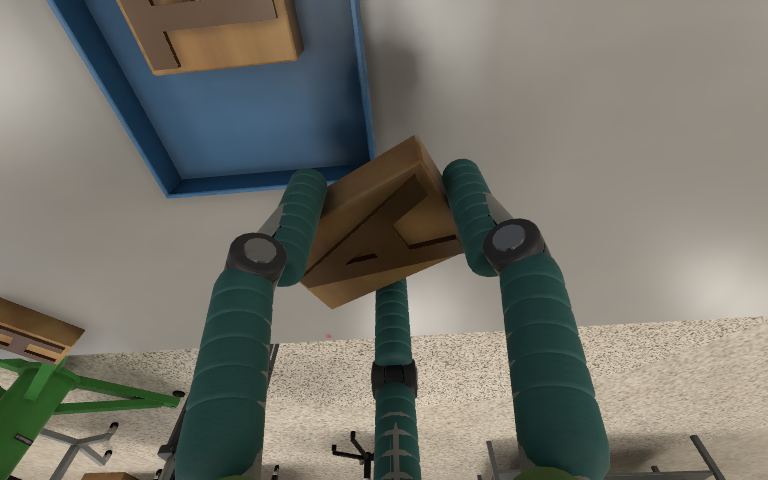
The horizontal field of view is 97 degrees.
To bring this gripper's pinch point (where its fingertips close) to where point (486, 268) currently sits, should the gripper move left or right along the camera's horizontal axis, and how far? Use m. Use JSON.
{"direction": "right", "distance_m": 0.026}

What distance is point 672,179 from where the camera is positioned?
0.739ft

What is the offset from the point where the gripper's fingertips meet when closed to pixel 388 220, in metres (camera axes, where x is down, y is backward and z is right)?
(-0.003, 0.013, 0.000)

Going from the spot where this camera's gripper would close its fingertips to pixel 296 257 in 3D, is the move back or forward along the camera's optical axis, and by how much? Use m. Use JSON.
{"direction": "back", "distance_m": 0.039}

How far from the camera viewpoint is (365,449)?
121.35 inches

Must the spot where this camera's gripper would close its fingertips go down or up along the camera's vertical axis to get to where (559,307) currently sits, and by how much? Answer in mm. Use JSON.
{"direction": "down", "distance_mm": 17}

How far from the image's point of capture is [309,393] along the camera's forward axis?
2372 millimetres

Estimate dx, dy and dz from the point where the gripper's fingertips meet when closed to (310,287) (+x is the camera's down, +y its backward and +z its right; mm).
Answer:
(23, -9, -31)

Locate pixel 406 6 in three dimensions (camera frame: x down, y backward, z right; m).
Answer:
(-0.112, -0.163, 0.011)

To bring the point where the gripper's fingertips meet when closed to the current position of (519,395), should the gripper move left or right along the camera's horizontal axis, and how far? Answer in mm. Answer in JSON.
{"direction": "right", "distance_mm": 23}

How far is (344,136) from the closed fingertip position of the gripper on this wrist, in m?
0.10

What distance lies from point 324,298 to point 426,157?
0.07 metres

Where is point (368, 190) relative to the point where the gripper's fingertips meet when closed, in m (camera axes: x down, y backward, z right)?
(-0.013, 0.017, -0.006)

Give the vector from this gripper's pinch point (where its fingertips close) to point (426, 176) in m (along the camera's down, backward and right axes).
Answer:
(-0.017, 0.021, 0.012)

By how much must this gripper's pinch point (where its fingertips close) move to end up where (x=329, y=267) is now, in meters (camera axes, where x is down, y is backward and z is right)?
(0.014, -0.001, -0.022)

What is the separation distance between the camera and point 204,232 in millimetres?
254

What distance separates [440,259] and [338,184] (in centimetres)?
4.9

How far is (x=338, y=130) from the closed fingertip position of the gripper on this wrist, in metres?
0.10

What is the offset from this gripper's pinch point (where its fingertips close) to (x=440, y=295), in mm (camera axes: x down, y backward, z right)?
(53, -171, 49)

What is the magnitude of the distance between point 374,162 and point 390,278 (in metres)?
0.05
